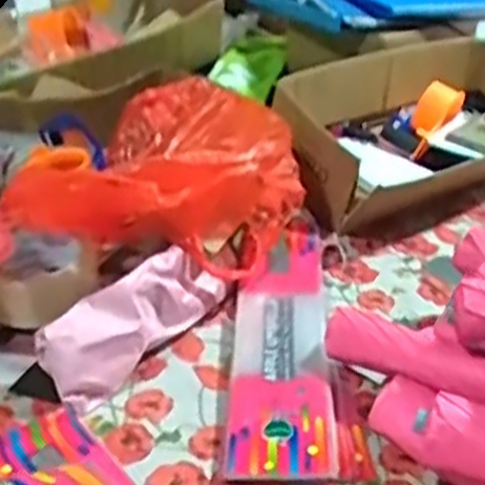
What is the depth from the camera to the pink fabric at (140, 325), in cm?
73.5
